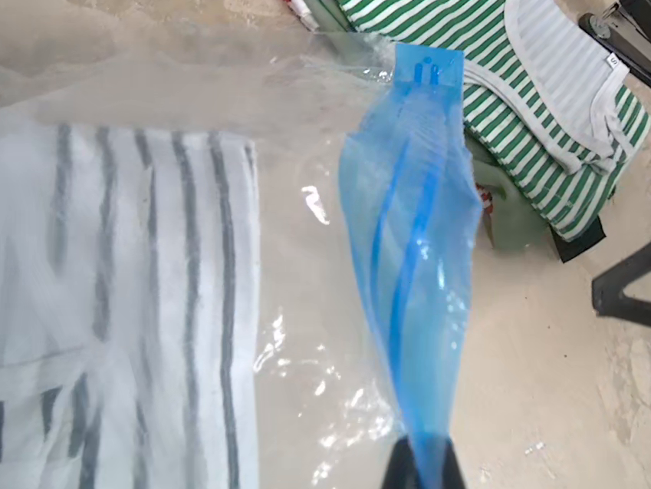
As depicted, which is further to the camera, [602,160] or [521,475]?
[602,160]

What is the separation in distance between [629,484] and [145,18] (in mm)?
408

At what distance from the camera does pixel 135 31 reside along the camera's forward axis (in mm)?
314

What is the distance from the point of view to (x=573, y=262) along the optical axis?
368 mm

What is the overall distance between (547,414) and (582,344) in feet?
0.189

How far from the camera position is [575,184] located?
0.334 meters

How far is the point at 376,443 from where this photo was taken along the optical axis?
27.8 centimetres

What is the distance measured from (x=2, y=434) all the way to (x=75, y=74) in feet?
0.551

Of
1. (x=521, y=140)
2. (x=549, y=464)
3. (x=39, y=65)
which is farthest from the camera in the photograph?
(x=521, y=140)

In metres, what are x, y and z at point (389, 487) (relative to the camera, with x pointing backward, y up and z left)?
(-0.085, -0.035, -0.011)

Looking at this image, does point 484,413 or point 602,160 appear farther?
point 602,160

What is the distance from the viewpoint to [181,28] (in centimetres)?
32.4

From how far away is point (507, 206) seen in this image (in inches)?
12.87

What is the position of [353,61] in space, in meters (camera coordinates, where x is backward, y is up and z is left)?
(-0.345, 0.119, -0.020)

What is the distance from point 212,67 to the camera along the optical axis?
322 mm

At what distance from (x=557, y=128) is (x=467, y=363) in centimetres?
17.3

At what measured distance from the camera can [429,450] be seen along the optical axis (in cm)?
9.3
